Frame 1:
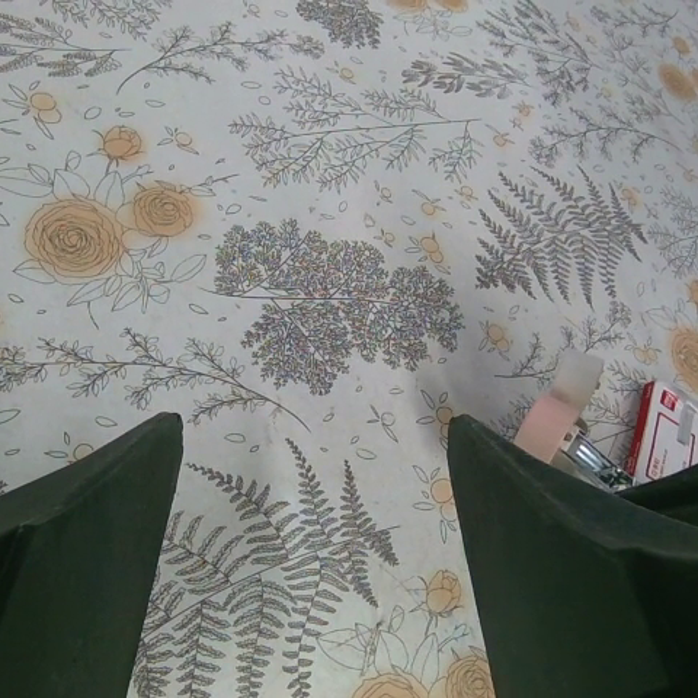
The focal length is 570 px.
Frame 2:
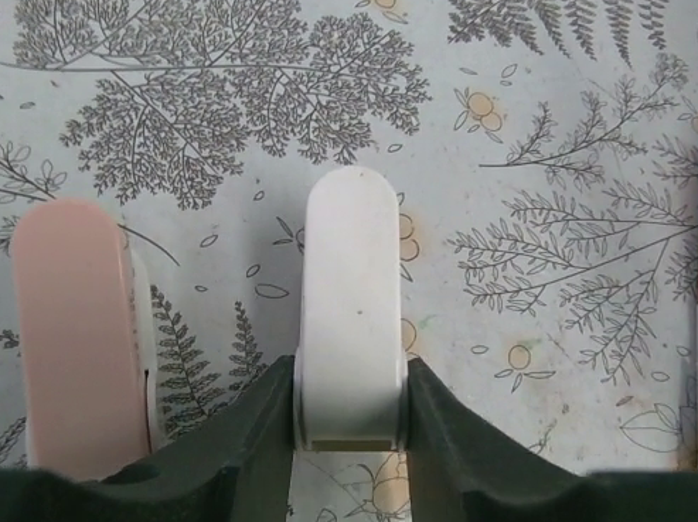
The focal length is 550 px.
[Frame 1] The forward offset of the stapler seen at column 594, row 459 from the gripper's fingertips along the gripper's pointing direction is 59 mm.
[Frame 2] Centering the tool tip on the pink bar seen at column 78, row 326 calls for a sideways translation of 55 mm left.
